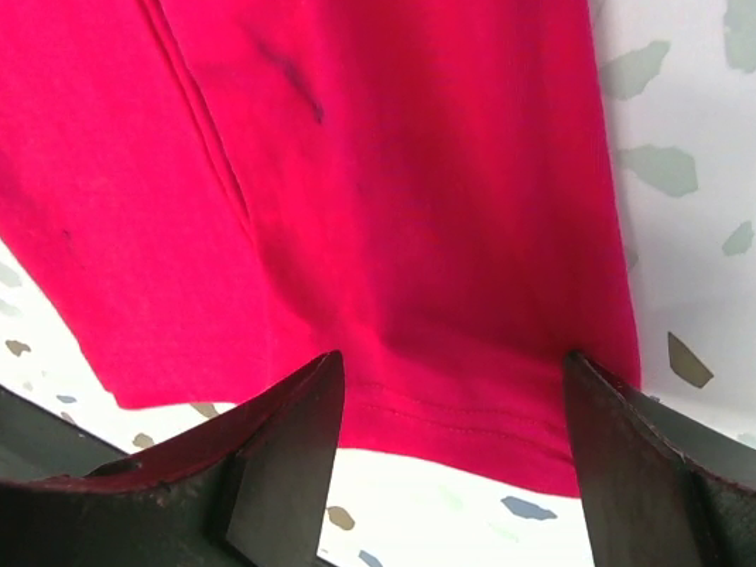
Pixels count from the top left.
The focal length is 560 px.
Prompt: How far forward, along the gripper's axis, is the red cloth @ 272,159 from the tips of the jaws (cm)? Roughly is fine.
Response: 4 centimeters in the pointing direction.

